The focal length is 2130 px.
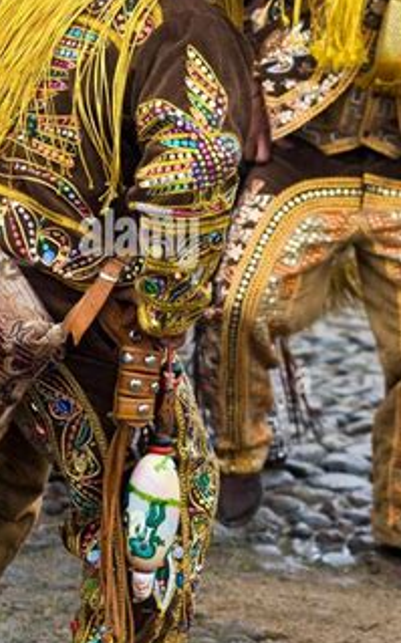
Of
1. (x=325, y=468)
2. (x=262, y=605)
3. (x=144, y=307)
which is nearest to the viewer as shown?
(x=144, y=307)

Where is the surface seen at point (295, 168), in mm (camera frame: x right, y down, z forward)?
(241, -389, 5422)

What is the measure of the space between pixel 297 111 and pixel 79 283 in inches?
65.1

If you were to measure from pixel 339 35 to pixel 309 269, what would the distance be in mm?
601

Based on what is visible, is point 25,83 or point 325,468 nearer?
point 25,83

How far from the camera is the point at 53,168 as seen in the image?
3.76 meters

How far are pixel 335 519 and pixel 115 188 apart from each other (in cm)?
225

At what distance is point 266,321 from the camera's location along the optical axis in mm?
5449

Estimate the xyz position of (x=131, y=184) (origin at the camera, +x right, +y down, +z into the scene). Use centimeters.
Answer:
(-12, -24, 381)

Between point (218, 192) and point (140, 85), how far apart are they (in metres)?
0.23

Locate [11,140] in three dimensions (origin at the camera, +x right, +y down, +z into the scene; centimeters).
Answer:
(-34, -32, 379)

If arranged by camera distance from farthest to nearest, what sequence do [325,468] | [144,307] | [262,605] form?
[325,468], [262,605], [144,307]

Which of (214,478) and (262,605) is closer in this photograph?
(214,478)

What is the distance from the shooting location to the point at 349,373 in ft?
23.0

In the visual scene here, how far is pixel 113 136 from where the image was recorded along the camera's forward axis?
147 inches

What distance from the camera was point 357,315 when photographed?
25.6 feet

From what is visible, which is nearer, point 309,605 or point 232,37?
point 232,37

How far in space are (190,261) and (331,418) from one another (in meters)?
2.99

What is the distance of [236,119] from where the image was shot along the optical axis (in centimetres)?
373

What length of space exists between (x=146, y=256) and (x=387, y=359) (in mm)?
1984

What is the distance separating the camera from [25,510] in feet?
14.0

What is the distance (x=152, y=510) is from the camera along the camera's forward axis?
386 centimetres

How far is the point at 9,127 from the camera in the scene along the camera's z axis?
3.78 metres
